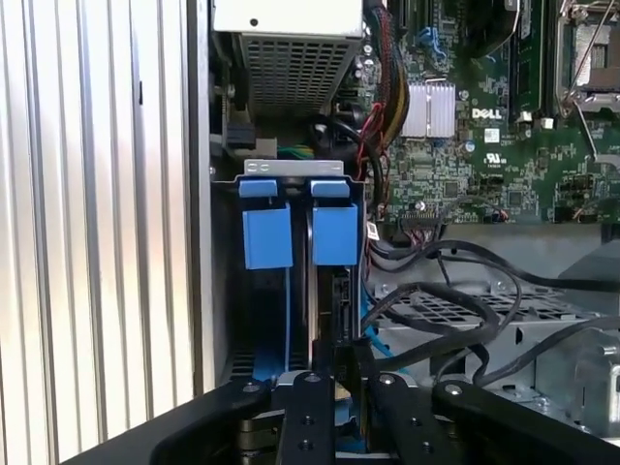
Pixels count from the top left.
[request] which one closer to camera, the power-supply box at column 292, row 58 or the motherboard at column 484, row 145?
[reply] power-supply box
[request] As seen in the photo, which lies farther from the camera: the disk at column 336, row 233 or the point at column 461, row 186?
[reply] point at column 461, row 186
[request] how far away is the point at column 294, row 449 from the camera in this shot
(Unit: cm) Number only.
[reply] 7.4
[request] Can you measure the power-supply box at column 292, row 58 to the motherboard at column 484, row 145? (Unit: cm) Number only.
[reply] 20.9
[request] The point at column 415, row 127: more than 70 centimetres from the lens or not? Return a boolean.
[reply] False
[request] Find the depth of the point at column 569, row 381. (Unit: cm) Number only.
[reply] 21.7
